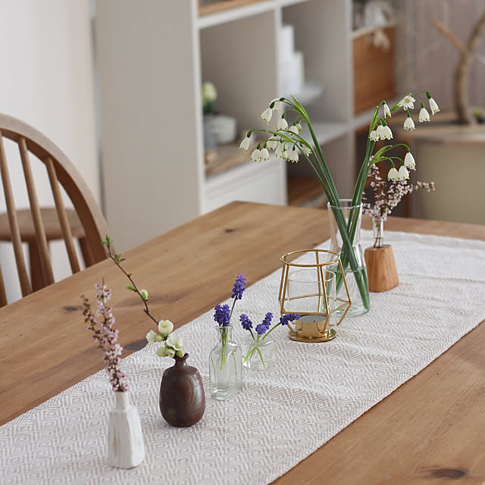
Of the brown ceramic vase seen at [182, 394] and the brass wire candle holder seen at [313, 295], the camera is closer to the brown ceramic vase.
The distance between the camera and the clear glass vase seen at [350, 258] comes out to 2.00 m.
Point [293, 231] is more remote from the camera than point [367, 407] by 0.80 m.
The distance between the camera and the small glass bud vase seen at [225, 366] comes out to 1.75 m.
